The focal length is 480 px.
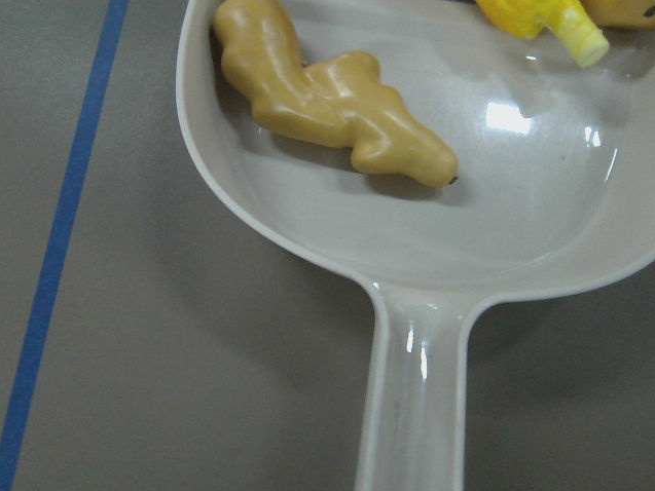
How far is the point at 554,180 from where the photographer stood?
235 millimetres

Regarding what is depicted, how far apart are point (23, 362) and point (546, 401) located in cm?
23.9

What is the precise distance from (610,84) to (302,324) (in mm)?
198

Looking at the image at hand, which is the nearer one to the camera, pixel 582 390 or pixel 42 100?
pixel 582 390

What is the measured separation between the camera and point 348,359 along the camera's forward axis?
21.9cm

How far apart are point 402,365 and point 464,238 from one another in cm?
9.7

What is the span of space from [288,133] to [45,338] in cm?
14.7

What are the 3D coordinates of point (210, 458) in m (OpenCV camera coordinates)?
(-0.052, 0.094, 0.211)

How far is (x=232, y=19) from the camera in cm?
21.9

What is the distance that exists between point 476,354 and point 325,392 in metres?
0.072

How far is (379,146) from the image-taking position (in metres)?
0.216

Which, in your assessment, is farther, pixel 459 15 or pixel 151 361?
pixel 459 15

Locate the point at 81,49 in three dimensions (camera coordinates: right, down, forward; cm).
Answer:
(-12.7, -10.1, 24.7)

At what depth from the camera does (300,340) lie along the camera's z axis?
22.0 centimetres

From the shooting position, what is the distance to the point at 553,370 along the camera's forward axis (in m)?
0.219

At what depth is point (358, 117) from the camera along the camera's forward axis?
0.710ft

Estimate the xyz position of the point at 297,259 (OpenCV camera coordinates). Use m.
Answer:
(-0.014, 0.007, 0.227)

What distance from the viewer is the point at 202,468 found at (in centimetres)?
21.0

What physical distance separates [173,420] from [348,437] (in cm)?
7.9

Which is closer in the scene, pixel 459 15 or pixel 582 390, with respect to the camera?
pixel 582 390

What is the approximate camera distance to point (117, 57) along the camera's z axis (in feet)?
0.808
